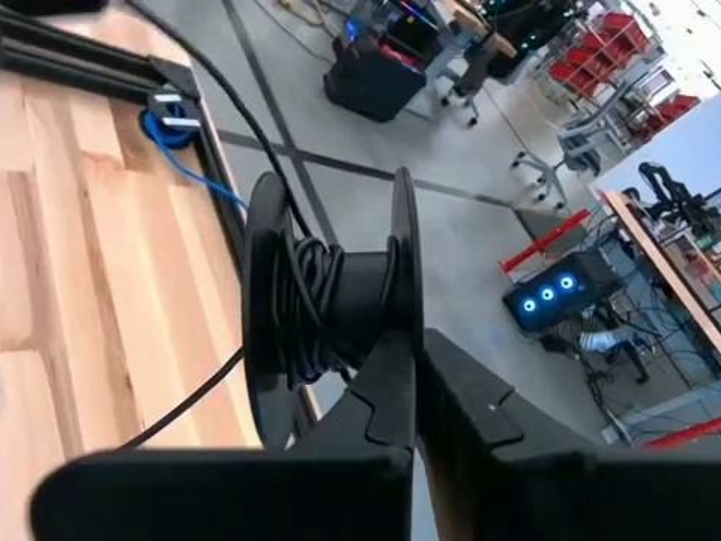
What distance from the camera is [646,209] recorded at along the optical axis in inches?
112.12

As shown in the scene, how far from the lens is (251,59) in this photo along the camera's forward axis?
251.6cm

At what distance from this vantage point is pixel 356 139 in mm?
2782

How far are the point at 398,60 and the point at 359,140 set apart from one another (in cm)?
50.8

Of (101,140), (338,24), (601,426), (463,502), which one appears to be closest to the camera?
(463,502)

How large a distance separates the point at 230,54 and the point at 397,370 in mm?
2665

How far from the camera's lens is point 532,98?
17.713 ft

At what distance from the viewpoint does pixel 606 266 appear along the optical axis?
2.750m

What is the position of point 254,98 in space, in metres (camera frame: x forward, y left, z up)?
(2.331, 0.513, 0.833)

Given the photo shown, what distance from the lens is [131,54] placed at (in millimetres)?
613

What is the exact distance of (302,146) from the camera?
92.75 inches

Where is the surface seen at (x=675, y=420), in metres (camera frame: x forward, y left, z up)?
(2.940, -1.936, -0.919)

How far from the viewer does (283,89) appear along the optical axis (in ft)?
8.363

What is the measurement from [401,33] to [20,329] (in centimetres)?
309.6

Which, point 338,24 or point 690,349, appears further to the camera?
point 338,24

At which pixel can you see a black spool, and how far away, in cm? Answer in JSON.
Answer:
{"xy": [337, 302], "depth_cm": 12.1}

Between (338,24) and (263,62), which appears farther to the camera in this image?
(338,24)

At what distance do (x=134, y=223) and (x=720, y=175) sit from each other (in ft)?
15.092
